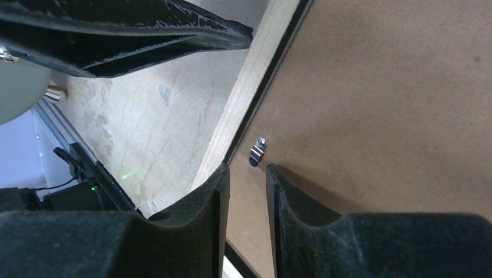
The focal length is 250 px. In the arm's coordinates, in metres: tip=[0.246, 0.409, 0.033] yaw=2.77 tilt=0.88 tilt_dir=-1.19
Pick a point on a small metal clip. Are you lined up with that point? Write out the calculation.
Small metal clip: at (257, 150)
Going straight down, the gripper lands at: (259, 163)
Error right in the image ≈ -0.001 m
Error up in the image ≈ 0.008 m
Image right, in the arm's axes = (cos(yaw), sin(yaw)) = (cos(2.77), sin(2.77)) = (-0.932, 0.363)
Image up, in the arm's axes = (-sin(yaw), cos(yaw)) = (-0.363, -0.932)
Move = error right · image right + error up · image up = -0.001 · (-0.932, 0.363) + 0.008 · (-0.363, -0.932) = (-0.002, -0.008) m
Goal = tip + move = (0.246, 0.409) + (-0.002, -0.008) = (0.244, 0.401) m
Distance to move = √((-0.002)² + (-0.008)²) = 0.008 m
Lined up (within 0.02 m)? 0.008 < 0.02, so yes
